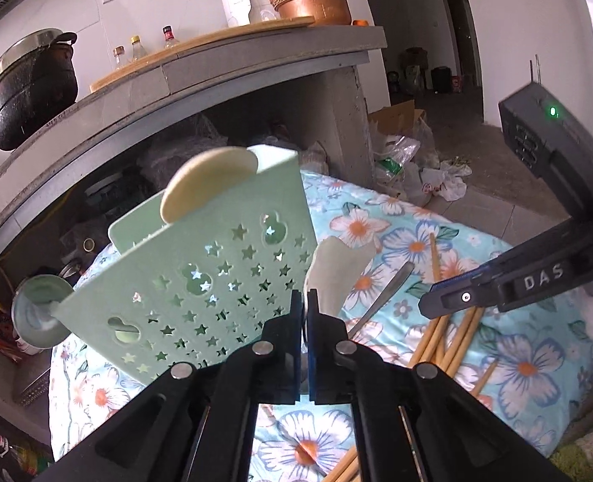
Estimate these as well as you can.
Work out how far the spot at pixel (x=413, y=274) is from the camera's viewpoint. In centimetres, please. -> 22.6 centimetres
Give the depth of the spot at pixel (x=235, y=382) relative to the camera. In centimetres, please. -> 6.3 centimetres
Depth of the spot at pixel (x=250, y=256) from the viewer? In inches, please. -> 6.5 inches
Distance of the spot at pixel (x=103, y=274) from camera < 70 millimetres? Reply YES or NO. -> NO
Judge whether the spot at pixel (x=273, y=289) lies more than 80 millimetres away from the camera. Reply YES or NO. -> YES
